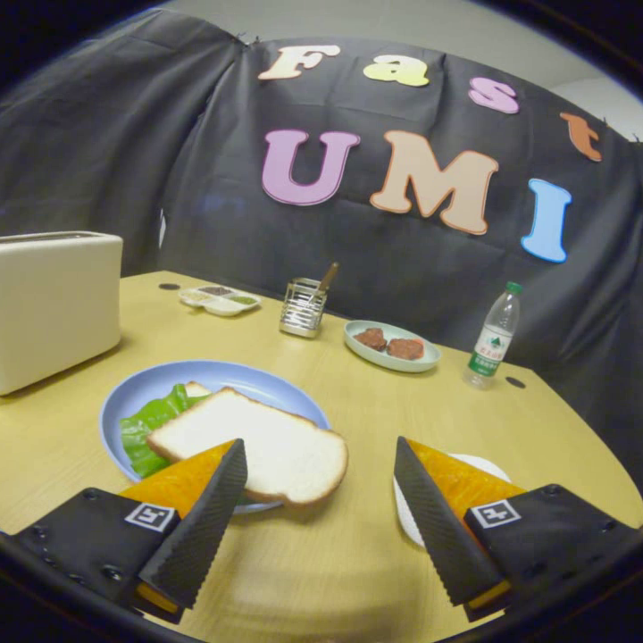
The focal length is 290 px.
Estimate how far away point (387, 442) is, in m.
0.331
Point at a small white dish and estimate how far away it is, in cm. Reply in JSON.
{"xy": [421, 364], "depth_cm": 53.2}
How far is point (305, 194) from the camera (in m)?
0.830
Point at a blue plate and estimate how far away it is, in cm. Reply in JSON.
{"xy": [146, 385], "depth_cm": 28.1}
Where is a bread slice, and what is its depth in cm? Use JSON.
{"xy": [294, 452], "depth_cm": 20.5}
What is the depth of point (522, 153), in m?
0.632
